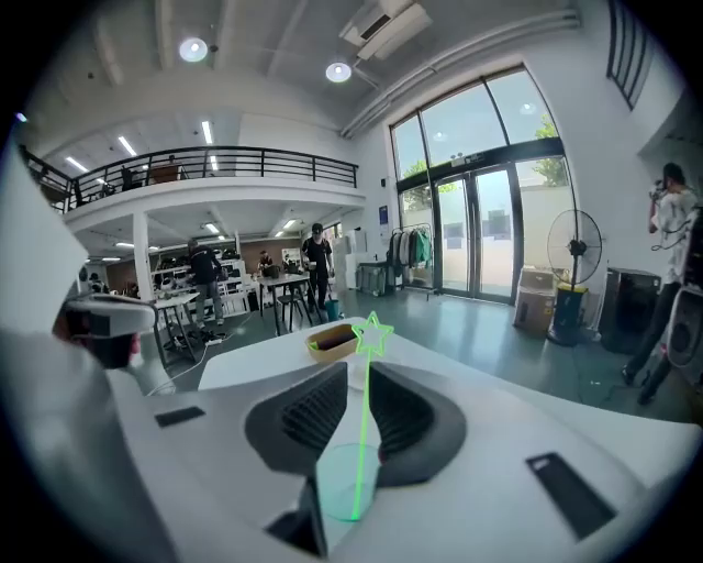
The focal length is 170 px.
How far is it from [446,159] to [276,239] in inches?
257.58

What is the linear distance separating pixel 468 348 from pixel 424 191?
3397 mm

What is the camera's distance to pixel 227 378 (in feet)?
1.158

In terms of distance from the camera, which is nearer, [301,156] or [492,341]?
[492,341]

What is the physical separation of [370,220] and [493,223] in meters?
3.096

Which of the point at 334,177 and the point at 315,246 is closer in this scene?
the point at 315,246

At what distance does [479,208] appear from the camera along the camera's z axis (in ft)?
8.634

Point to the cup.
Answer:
(336, 484)

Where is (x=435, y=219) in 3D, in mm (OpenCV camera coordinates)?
(1726, -1348, 3368)

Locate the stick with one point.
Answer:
(365, 418)

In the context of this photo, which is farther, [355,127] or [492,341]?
[355,127]

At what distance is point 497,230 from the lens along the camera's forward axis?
2460 mm

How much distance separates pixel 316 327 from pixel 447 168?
3917 mm

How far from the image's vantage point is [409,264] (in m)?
3.433

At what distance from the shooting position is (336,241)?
535.7 centimetres

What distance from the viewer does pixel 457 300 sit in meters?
3.078

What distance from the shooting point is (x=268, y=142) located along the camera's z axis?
10.400ft

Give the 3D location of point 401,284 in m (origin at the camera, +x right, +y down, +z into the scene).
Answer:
(1.167, 0.103, 4.319)

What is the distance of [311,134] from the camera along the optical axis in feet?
12.346
